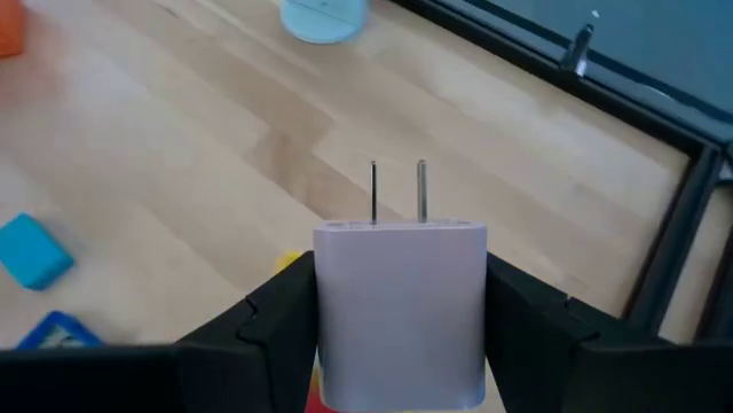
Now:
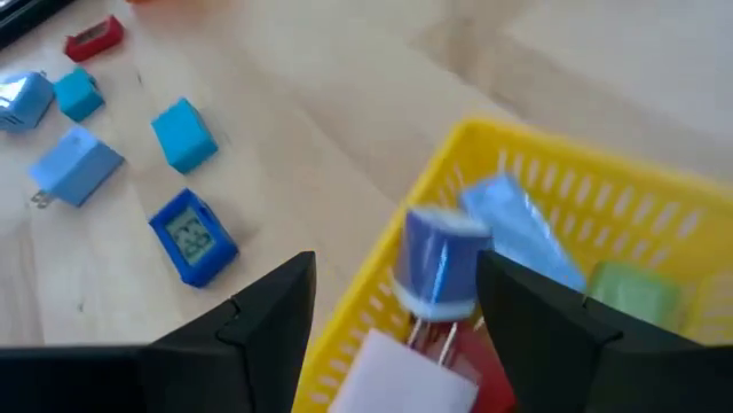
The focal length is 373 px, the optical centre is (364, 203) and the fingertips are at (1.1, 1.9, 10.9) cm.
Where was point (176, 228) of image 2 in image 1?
[50, 347]
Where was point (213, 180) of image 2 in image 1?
[73, 293]
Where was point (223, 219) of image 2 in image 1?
[99, 332]
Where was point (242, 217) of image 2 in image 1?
[115, 326]
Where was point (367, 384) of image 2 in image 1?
out of view
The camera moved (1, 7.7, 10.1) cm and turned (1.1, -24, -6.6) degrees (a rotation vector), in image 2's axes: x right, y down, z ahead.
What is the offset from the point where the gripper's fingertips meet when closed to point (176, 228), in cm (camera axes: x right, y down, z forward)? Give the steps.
Same point in image 1: (50, 347)
Lens distortion: small
Without the rotation = (50, 347) rotated by (-1.1, 24, 6.6) degrees = (244, 302)
Disparity in y = 302 − 228 = 74 px
Pixels from centre = 302 − 203 = 99 px
Depth = (focal length × move down − pixels from centre × move ahead) ÷ disparity = (373 × 7.7 − 99 × 10.1) ÷ 74 = (2872.1 − 999.9) ÷ 74 = 1872.2 ÷ 74 = 25.3 cm
Right of the camera = (x − centre x) × depth ÷ focal length = (176 − 364) × 25.3 ÷ 373 = -12.8 cm
Down from the camera = (y − centre y) × depth ÷ focal length = (228 − 203) × 25.3 ÷ 373 = 1.7 cm
From the fingertips = (right, down, depth) − fingertips = (-12.8, 1.7, 25.3) − (1.1, 1.9, 10.9) = (-13.9, -0.2, 14.4) cm
Would the fingertips close on that exact spot? no
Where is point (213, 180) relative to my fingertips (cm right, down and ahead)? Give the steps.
Same point in image 1: (73, 293)
Lens distortion: small
Without the rotation = (73, 293) rotated by (-1.1, 24, 6.6) degrees = (264, 263)
Disparity in y = 263 − 180 = 83 px
Pixels from centre = 263 − 203 = 60 px
Depth = (focal length × move down − pixels from centre × move ahead) ÷ disparity = (373 × 7.7 − 60 × 10.1) ÷ 83 = (2872.1 − 606) ÷ 83 = 2266.1 ÷ 83 = 27.3 cm
Right of the camera = (x − centre x) × depth ÷ focal length = (213 − 364) × 27.3 ÷ 373 = -11.1 cm
Down from the camera = (y − centre y) × depth ÷ focal length = (180 − 203) × 27.3 ÷ 373 = -1.7 cm
From the fingertips = (right, down, depth) − fingertips = (-11.1, -1.7, 27.3) − (1.1, 1.9, 10.9) = (-12.2, -3.6, 16.4) cm
Would the fingertips close on that exact spot? no
